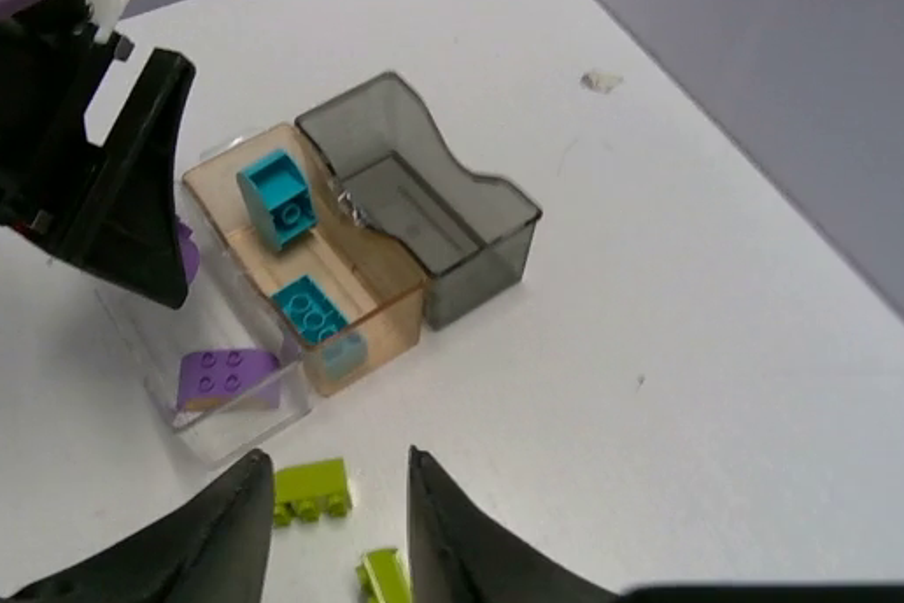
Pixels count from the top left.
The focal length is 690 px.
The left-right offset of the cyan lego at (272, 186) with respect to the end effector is 5.6 centimeters to the left.
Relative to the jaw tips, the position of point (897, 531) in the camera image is lower.
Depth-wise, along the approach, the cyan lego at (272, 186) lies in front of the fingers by 29.1 centimeters.
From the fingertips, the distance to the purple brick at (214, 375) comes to 27.9 centimeters.
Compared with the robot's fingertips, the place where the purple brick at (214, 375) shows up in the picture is higher.
